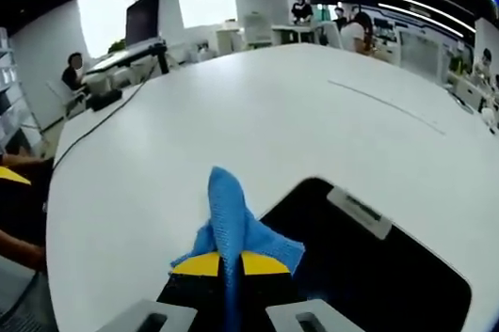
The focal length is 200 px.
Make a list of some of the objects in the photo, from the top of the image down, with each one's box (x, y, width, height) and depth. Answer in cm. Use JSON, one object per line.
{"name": "white office chair", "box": [243, 13, 30, 35], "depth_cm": 296.5}
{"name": "white office chair", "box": [310, 21, 33, 28], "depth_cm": 148.0}
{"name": "white office chair", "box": [45, 81, 40, 40], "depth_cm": 181.3}

